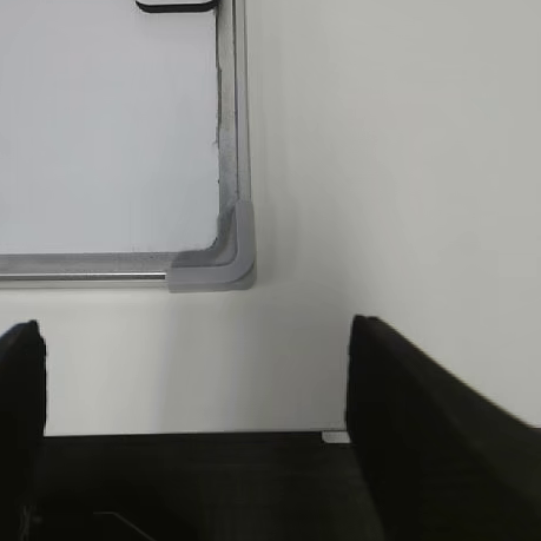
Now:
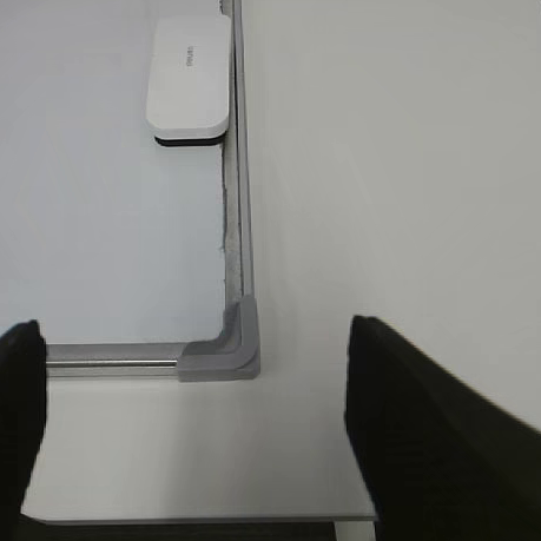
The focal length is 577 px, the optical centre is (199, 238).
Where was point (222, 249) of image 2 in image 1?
[215, 143]
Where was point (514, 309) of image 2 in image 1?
[536, 212]
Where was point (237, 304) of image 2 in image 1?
[232, 210]
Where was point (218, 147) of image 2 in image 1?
[211, 15]
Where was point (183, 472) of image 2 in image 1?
[175, 386]
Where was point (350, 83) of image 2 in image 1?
out of view
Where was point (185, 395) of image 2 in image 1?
[176, 307]
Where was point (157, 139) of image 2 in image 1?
[139, 4]
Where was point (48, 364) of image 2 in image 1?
[28, 274]
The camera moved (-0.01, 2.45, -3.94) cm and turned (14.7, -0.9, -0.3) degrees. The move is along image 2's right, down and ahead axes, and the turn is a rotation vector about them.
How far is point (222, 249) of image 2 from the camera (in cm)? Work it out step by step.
In image 1: (215, 143)
Lens distortion: small
Corrected for the turn = (215, 143) rotated by (-14.7, 0.9, 0.3) degrees = (224, 292)
Shift in y = 292 − 249 = 43 px
Pixels from centre = 292 − 238 = 54 px
Depth = (focal length × move down − pixels from centre × move ahead) ÷ shift = (577 × 2.45 − 54 × (-3.94)) ÷ 43 = (1413.65 − (-212.76)) ÷ 43 = 1626.41 ÷ 43 = 37.8 cm
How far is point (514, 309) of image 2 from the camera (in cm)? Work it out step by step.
In image 1: (536, 212)
Lens distortion: small
Corrected for the turn = (536, 212) rotated by (-14.7, 0.9, 0.3) degrees = (556, 364)
Shift in y = 364 − 309 = 55 px
Pixels from centre = 364 − 238 = 126 px
Depth = (focal length × move down − pixels from centre × move ahead) ÷ shift = (577 × 2.45 − 126 × (-3.94)) ÷ 55 = (1413.65 − (-496.44)) ÷ 55 = 1910.09 ÷ 55 = 34.7 cm
